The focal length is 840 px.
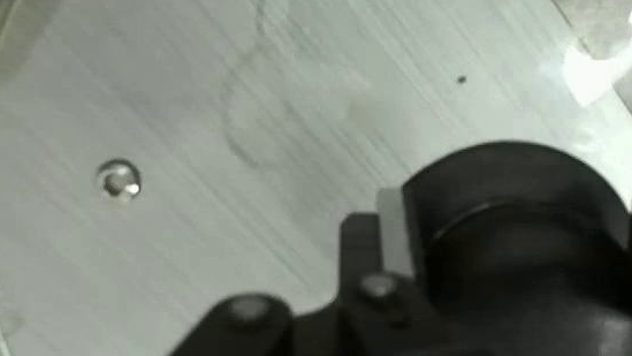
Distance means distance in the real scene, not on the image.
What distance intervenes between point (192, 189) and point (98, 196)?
2.6 centimetres

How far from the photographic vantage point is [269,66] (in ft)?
0.788

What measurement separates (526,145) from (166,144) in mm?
112

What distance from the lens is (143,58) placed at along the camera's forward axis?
0.234m

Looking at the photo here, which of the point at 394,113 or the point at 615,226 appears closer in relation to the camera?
the point at 615,226

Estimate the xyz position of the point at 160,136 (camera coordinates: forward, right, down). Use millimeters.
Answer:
(241, -44, -12)

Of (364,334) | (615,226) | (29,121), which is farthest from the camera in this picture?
(29,121)

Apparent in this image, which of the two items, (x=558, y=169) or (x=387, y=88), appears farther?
(x=387, y=88)

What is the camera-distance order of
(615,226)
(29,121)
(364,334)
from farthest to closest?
(29,121) > (615,226) > (364,334)

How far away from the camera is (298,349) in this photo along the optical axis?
120mm

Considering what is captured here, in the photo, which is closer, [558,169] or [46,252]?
[558,169]

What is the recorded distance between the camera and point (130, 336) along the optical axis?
25.9 centimetres

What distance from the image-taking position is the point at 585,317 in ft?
0.492

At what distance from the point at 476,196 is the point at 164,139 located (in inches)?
4.32

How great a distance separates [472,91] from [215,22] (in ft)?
0.260

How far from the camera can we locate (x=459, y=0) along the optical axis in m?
0.243

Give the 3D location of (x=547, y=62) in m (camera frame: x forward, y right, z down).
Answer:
(0.254, 0.071, -0.035)

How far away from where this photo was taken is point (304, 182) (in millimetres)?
253

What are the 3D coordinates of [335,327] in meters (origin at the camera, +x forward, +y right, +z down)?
(0.126, 0.003, 0.022)

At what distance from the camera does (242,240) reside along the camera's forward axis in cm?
25.5

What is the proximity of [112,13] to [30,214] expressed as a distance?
0.201 feet

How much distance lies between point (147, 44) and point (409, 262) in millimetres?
124

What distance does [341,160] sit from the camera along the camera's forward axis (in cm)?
25.3
